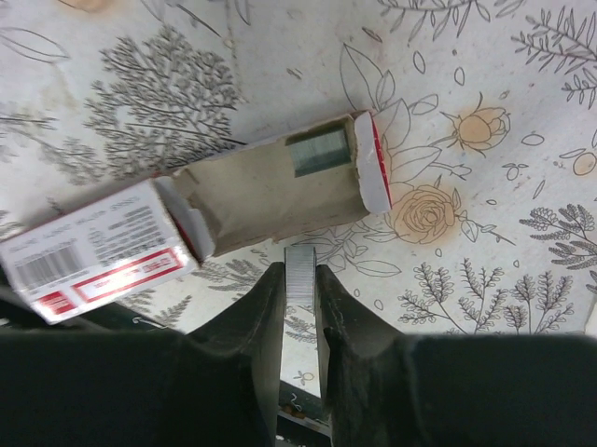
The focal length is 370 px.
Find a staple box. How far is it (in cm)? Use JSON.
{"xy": [94, 246], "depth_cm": 13.3}
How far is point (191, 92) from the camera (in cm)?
12.6
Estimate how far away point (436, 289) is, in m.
0.168
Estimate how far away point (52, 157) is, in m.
0.135
